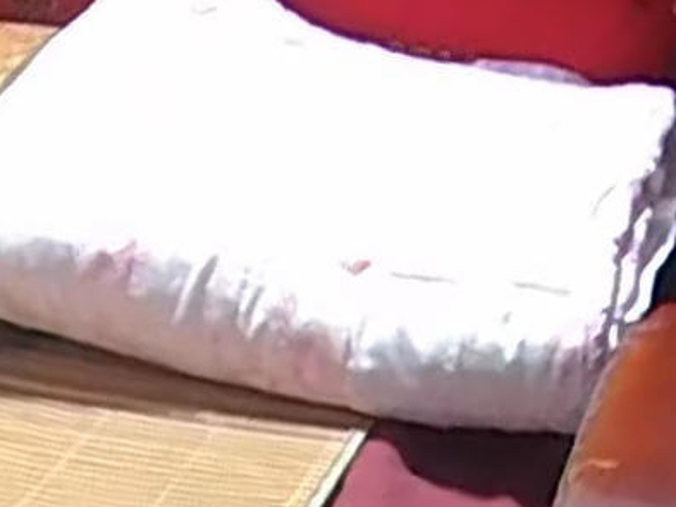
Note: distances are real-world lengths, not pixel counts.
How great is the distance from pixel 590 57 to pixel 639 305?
338 mm

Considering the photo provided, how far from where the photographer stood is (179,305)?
0.793 m

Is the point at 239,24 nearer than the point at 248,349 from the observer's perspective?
No

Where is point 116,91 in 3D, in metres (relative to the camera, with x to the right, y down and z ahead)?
(-0.156, -0.114, 0.959)

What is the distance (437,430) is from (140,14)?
0.413 meters

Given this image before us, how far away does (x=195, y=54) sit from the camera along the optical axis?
0.998m

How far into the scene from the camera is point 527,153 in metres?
0.903

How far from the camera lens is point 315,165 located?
892 mm

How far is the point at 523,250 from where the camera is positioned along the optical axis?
2.536 ft

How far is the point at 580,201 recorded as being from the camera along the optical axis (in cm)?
81.6

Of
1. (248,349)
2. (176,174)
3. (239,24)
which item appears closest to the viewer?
(248,349)

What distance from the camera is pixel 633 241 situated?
80.6cm

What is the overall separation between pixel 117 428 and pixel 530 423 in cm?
24.0

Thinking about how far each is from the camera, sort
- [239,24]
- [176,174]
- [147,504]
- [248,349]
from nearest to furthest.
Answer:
1. [147,504]
2. [248,349]
3. [176,174]
4. [239,24]

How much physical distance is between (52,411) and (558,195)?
0.335 meters

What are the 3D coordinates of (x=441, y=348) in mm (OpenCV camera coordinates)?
(58, 53, 749)

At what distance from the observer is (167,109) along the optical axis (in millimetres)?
960

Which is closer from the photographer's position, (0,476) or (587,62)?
(0,476)

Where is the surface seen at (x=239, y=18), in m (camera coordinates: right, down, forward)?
(-0.074, -0.177, 1.016)

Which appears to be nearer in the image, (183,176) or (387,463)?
(387,463)

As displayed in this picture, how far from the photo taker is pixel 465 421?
76.5cm

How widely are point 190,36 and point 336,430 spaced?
369 millimetres

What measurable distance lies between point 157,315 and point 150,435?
0.070 meters
